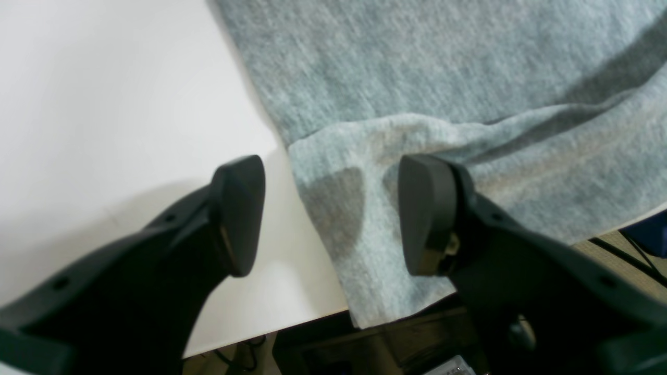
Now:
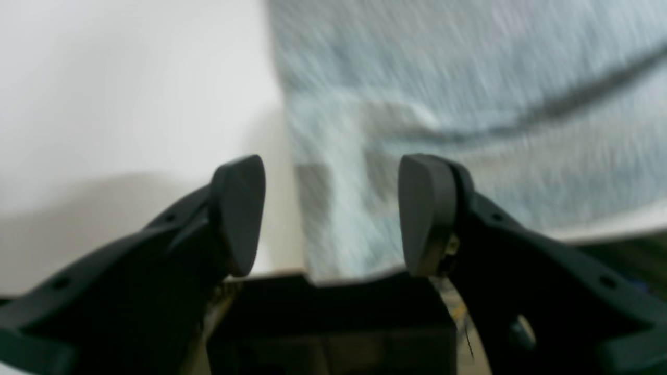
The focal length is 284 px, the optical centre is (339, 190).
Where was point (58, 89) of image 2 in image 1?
[120, 195]
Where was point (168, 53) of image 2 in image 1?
[218, 138]
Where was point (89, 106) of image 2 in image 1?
[154, 204]
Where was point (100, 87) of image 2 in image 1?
[160, 184]
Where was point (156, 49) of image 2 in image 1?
[204, 137]
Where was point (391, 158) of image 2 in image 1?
hidden
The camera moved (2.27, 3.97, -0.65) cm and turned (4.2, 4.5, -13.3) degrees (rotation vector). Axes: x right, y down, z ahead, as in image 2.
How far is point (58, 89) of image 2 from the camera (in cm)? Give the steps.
In image 1: (120, 195)
Lens distortion: small
Corrected for the turn = (120, 195) rotated by (-4.2, -4.5, 13.3) degrees = (86, 160)
Disparity in y = 160 - 89 = 71 px
Pixels from centre = 160 - 190 = -30 px
Depth = (focal length * move down - pixels from centre * move ahead) / disparity = (284 * 3.97 - (-30) * (-0.65)) / 71 = (1127.48 - 19.5) / 71 = 1107.98 / 71 = 15.6 cm
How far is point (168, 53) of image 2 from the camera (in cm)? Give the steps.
In image 1: (218, 138)
Lens distortion: small
Corrected for the turn = (218, 138) rotated by (-4.2, -4.5, 13.3) degrees = (206, 128)
Disparity in y = 128 - 53 = 75 px
Pixels from centre = 128 - 190 = -62 px
Depth = (focal length * move down - pixels from centre * move ahead) / disparity = (284 * 3.97 - (-62) * (-0.65)) / 75 = (1127.48 - 40.3) / 75 = 1087.18 / 75 = 14.5 cm
